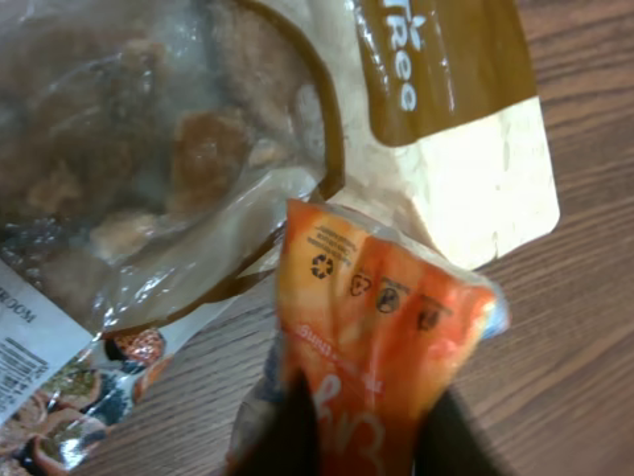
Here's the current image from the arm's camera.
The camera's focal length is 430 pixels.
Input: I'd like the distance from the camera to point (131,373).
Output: roughly 11.9 cm
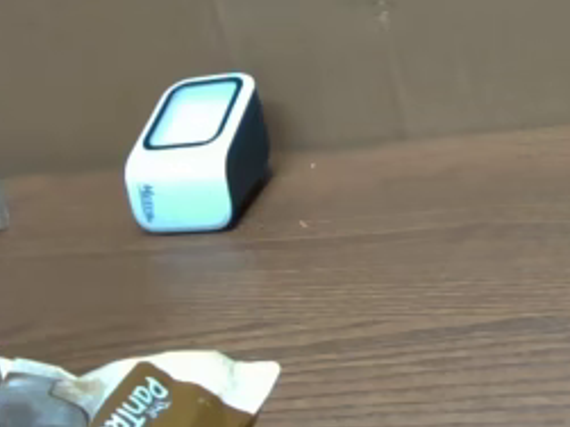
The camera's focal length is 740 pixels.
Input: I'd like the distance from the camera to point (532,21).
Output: roughly 55.9 cm
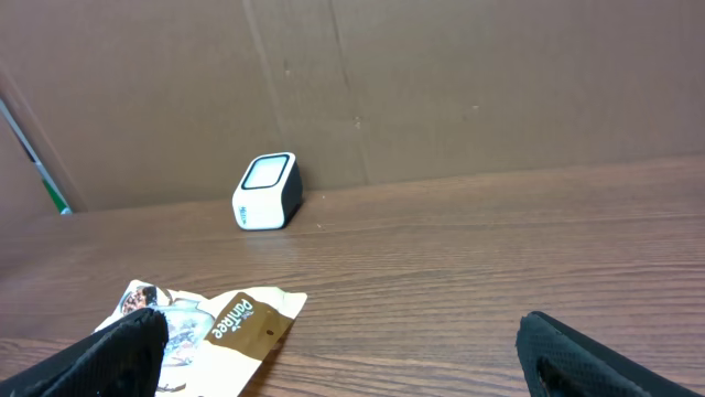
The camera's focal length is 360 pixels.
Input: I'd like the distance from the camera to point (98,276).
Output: roughly 55.8 cm
